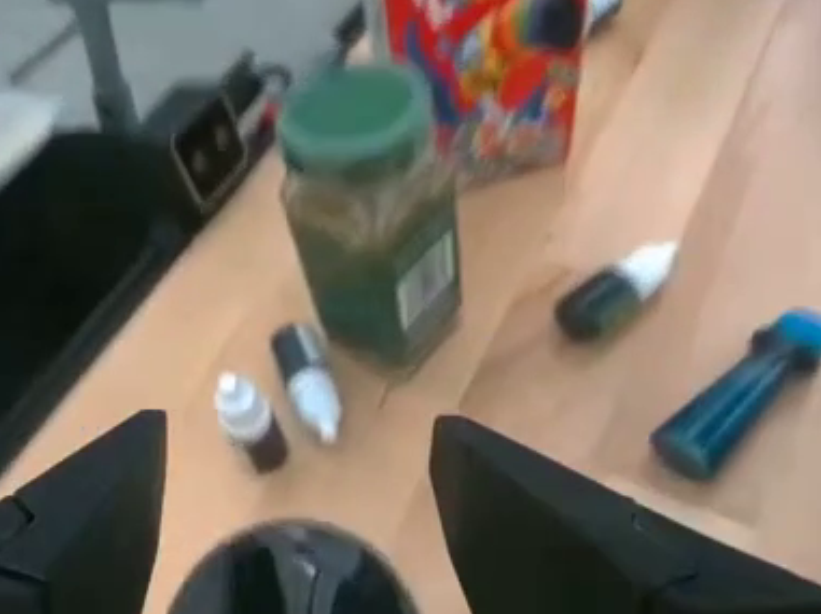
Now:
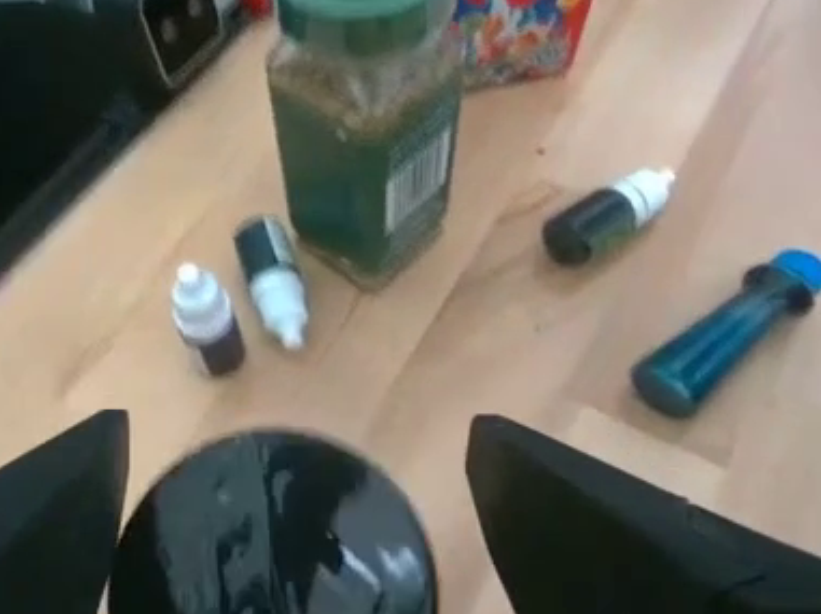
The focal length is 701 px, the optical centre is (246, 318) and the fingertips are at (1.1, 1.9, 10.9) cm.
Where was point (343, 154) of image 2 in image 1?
[354, 267]
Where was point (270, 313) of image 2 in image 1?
[307, 410]
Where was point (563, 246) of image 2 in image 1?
[574, 326]
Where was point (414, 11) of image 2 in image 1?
[398, 147]
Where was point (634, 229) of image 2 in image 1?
[640, 304]
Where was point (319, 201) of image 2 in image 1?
[342, 306]
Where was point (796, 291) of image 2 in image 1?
[801, 351]
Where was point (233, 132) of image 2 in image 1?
[264, 243]
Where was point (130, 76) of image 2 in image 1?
[167, 205]
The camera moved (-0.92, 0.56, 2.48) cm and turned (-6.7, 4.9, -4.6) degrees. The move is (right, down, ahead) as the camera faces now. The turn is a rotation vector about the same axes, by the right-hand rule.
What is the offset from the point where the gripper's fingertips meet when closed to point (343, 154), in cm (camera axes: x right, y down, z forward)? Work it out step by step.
Match in image 1: (354, 267)
Lens distortion: small
With the camera's turn undone = (354, 267) rotated by (6.7, -4.9, 4.6) degrees = (301, 191)
Shift in x = 301 − 343 = -42 px
Pixels from centre = 301 − 246 = 55 px
Depth = (focal length × move right − pixels from centre × move ahead) ÷ shift = (701 × (-0.92) − 55 × 2.48) ÷ (-42) = (-644.92 − 136.4) ÷ (-42) = -781.32 ÷ (-42) = 18.6 cm
Right of the camera = (x − centre x) × depth ÷ focal length = (343 − 246) × 18.6 ÷ 701 = 2.6 cm
Down from the camera = (y − centre y) × depth ÷ focal length = (154 − 318) × 18.6 ÷ 701 = -4.4 cm
From the fingertips = (right, down, depth) − fingertips = (2.6, -4.4, 18.6) − (1.1, 1.9, 10.9) = (1.5, -6.3, 7.7) cm
Would the fingertips close on that exact spot? no
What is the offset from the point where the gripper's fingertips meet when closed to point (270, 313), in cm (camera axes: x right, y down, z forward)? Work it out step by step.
Match in image 1: (307, 410)
Lens distortion: small
With the camera's turn undone = (307, 410) rotated by (6.7, -4.9, 4.6) degrees = (242, 330)
Shift in x = 242 − 270 = -28 px
Pixels from centre = 242 − 246 = -4 px
Depth = (focal length × move right − pixels from centre × move ahead) ÷ shift = (701 × (-0.92) − (-4) × 2.48) ÷ (-28) = (-644.92 − (-9.92)) ÷ (-28) = -635 ÷ (-28) = 22.7 cm
Right of the camera = (x − centre x) × depth ÷ focal length = (270 − 246) × 22.7 ÷ 701 = 0.8 cm
Down from the camera = (y − centre y) × depth ÷ focal length = (313 − 318) × 22.7 ÷ 701 = -0.2 cm
From the fingertips = (right, down, depth) − fingertips = (0.8, -0.2, 22.7) − (1.1, 1.9, 10.9) = (-0.3, -2.1, 11.8) cm
Would the fingertips close on that exact spot? no
